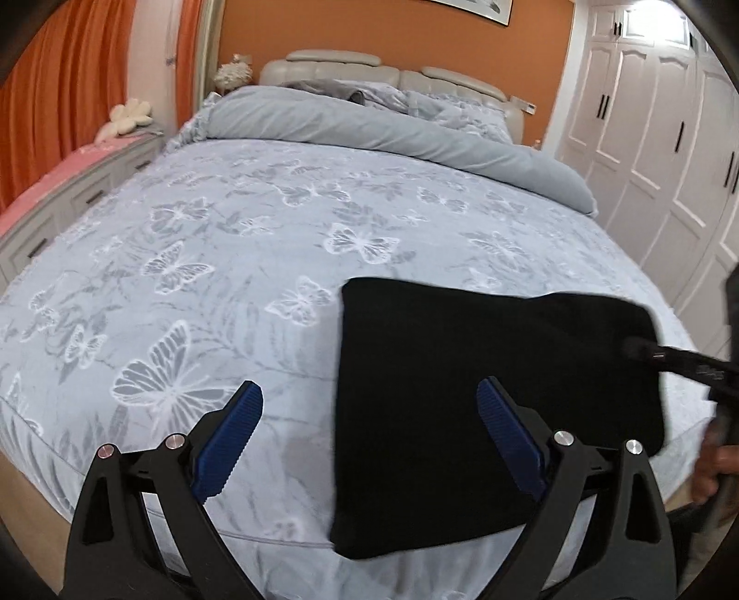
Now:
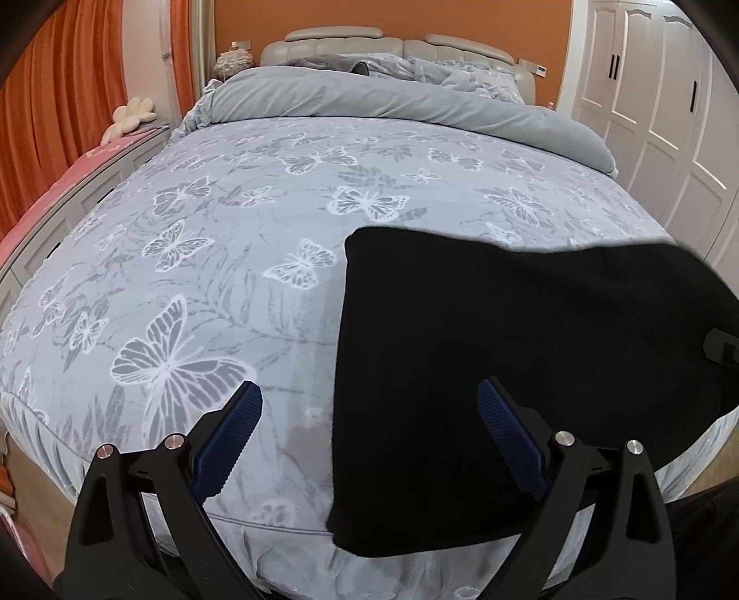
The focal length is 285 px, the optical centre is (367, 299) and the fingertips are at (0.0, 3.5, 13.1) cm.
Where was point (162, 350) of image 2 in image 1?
[167, 374]
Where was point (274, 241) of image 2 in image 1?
[273, 275]
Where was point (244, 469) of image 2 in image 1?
[254, 489]
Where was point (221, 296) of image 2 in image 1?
[224, 326]
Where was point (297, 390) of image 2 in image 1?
[301, 420]
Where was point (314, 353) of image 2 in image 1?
[315, 387]
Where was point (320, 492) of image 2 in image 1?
[325, 511]
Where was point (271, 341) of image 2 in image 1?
[275, 374]
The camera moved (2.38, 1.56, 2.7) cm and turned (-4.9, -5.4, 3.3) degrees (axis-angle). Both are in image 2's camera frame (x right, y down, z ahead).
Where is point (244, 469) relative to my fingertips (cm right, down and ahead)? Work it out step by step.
Match in image 1: (254, 489)
Lens distortion: noticeable, but triangulation still works here
Corrected for the turn = (254, 489) rotated by (4.9, 5.4, -3.3) degrees = (298, 456)
Parallax in x = 298 - 244 = 54 px
Pixels from centre = 298 - 367 = -69 px
Depth = (focal length × move right - pixels from centre × move ahead) / parallax = (285 × 2.38 - (-69) × 2.7) / 54 = (678.3 - (-186.3)) / 54 = 864.6 / 54 = 16.0 cm
Right of the camera ≈ -8.7 cm
Down from the camera ≈ 11.9 cm
From the fingertips = (right, down, depth) - fingertips = (-8.7, 11.9, 16.0) - (0.0, 3.5, 13.1) = (-8.7, 8.4, 2.9) cm
Between the fingers? no
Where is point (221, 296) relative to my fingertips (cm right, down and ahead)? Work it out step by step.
Match in image 1: (224, 326)
Lens distortion: small
Corrected for the turn = (224, 326) rotated by (4.9, 5.4, -3.3) degrees = (258, 308)
Parallax in x = 258 - 221 = 37 px
Pixels from centre = 258 - 367 = -109 px
Depth = (focal length × move right - pixels from centre × move ahead) / parallax = (285 × 2.38 - (-109) × 2.7) / 37 = (678.3 - (-294.3)) / 37 = 972.6 / 37 = 26.3 cm
Right of the camera ≈ -14.9 cm
Down from the camera ≈ -0.3 cm
From the fingertips = (right, down, depth) - fingertips = (-14.9, -0.3, 26.3) - (0.0, 3.5, 13.1) = (-14.9, -3.8, 13.2) cm
Between the fingers? no
